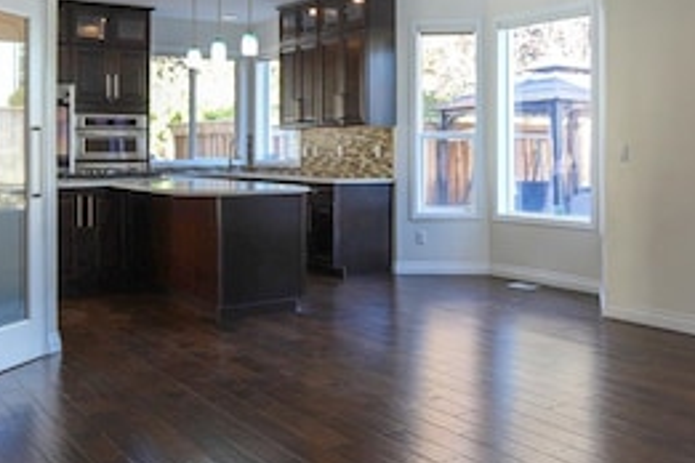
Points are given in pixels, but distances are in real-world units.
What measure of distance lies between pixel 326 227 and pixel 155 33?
4266mm

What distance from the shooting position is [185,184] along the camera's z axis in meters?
7.44

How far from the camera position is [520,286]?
289 inches

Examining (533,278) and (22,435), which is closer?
(22,435)

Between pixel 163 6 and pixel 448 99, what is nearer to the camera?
pixel 448 99

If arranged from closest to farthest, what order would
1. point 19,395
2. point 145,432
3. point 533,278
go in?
point 145,432, point 19,395, point 533,278

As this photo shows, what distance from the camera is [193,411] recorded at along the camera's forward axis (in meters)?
4.18

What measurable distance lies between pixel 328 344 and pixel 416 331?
64 cm

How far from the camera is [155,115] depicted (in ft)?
36.6

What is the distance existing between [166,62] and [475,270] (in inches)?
214

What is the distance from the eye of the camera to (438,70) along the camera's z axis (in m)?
8.16

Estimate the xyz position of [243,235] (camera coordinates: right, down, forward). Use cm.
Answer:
(-70, 1, 621)

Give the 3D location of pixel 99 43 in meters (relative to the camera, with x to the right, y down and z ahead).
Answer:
(-2.61, -2.06, 9.51)

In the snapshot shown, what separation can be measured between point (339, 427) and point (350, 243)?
14.5 feet

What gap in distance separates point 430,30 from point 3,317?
4645 millimetres

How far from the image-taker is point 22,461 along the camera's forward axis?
3644mm

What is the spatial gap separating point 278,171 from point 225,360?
17.9 feet

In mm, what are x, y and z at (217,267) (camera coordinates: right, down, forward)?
(-875, 230, 6211)

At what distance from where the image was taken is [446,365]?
15.7ft

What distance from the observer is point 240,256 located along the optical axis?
6.24m

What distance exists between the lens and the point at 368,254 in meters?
8.27

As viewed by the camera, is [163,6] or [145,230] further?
[163,6]

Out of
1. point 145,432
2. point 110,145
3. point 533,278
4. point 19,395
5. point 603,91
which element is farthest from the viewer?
point 110,145
